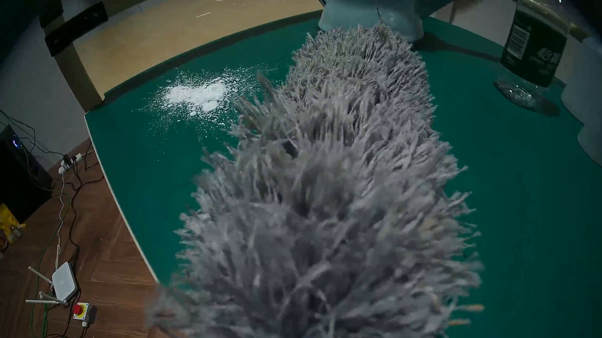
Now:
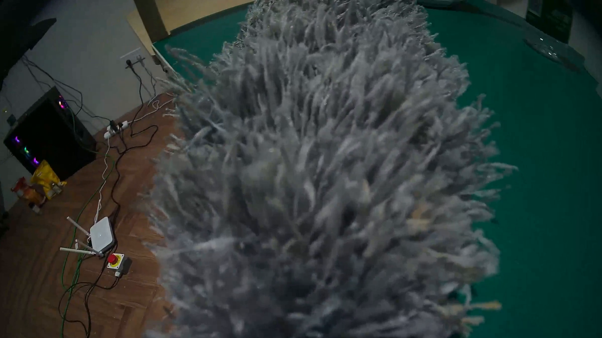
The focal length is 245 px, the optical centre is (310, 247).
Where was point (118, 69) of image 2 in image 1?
[69, 100]
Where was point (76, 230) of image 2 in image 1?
[39, 279]
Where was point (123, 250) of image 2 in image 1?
[87, 298]
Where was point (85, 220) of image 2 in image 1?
[46, 266]
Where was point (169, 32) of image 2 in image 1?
[104, 94]
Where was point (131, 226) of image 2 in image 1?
[93, 269]
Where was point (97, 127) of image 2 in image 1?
[51, 162]
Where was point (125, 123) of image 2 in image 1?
[78, 156]
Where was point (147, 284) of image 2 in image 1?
[116, 333]
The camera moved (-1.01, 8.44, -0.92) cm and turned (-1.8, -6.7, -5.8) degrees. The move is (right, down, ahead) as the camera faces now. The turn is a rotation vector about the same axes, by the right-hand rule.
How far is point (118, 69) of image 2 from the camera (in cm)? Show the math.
In image 1: (69, 100)
Lens distortion: too large to triangulate
Depth by eye ≈ 148.9 cm
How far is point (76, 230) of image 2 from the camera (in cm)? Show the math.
In image 1: (39, 279)
Lens distortion: too large to triangulate
Depth by eye ≈ 116.6 cm
